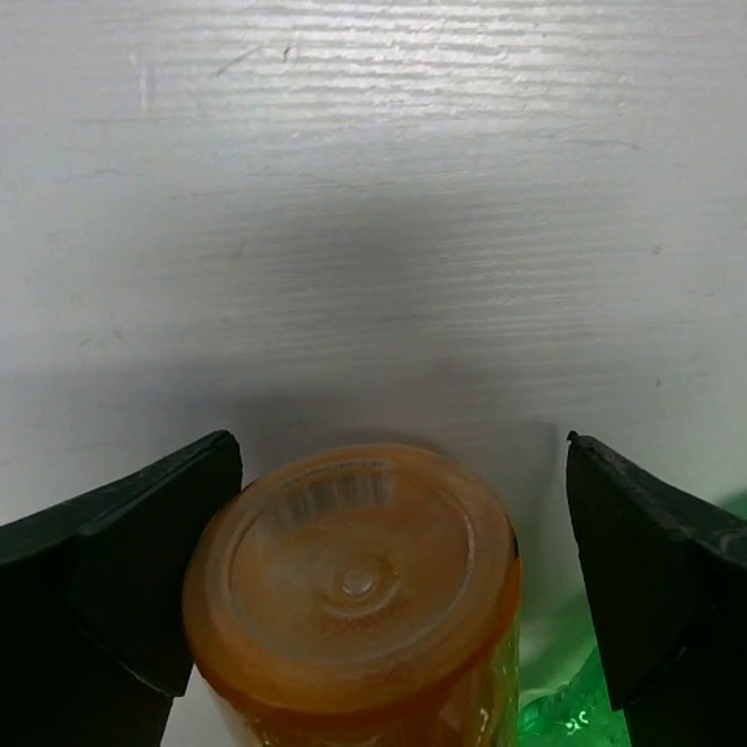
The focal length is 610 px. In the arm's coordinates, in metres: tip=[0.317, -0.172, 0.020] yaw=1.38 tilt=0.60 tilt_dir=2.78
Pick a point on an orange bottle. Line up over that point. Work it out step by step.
Orange bottle: pixel (352, 590)
Spot straight below the gripper: (400, 448)
Error right in the image ≈ -0.012 m
Error up in the image ≈ -0.007 m
Image right, in the arm's axes = (cos(yaw), sin(yaw)) = (cos(1.38), sin(1.38)) = (0.190, 0.982)
Image up, in the arm's axes = (-sin(yaw), cos(yaw)) = (-0.982, 0.190)
Move = error right × image right + error up × image up = -0.012 × (0.190, 0.982) + (-0.007) × (-0.982, 0.190) = (0.005, -0.013) m
Goal = tip + move = (0.317, -0.172) + (0.005, -0.013) = (0.322, -0.185) m
Distance to move = √(0.005² + (-0.013)²) = 0.014 m
Lined up already (within 0.02 m)? 0.014 < 0.02, so yes
